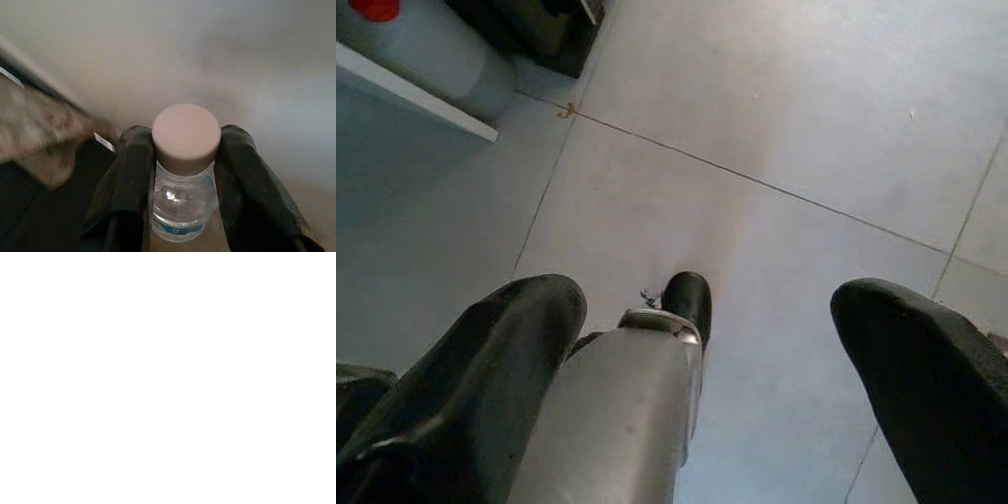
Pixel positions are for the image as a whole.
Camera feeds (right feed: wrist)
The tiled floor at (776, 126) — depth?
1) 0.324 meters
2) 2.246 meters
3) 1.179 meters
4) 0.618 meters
4
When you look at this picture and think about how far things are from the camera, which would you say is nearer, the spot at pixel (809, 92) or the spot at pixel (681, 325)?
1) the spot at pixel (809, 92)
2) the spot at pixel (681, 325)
2
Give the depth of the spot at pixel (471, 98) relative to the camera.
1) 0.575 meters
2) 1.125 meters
1
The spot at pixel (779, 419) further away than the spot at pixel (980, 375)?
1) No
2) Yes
2
